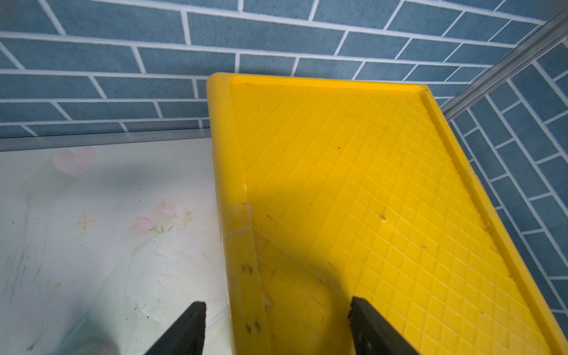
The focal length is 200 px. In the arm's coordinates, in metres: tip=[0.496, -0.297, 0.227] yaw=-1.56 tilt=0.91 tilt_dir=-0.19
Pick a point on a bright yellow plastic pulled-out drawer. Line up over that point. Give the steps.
Bright yellow plastic pulled-out drawer: at (356, 209)
Spot straight below the gripper: (277, 302)
Offset right in the image ≈ 0.045 m
Offset up in the image ≈ 0.046 m
Image right, in the arm's axes = (cos(yaw), sin(yaw)) = (cos(-1.56), sin(-1.56)) = (0.011, -1.000)
Image up, in the arm's axes = (-sin(yaw), cos(yaw)) = (1.000, 0.011)
Move = offset right · image right + offset up · image up = 0.045 · (0.011, -1.000) + 0.046 · (1.000, 0.011) = (0.046, -0.044) m
New position = tip + move = (0.496, -0.297) + (0.046, -0.044) = (0.542, -0.341) m
Length of the move = √(0.046² + (-0.044)²) = 0.064 m
Lined up before moving (within 0.02 m)? 0.064 ≥ 0.02, so no
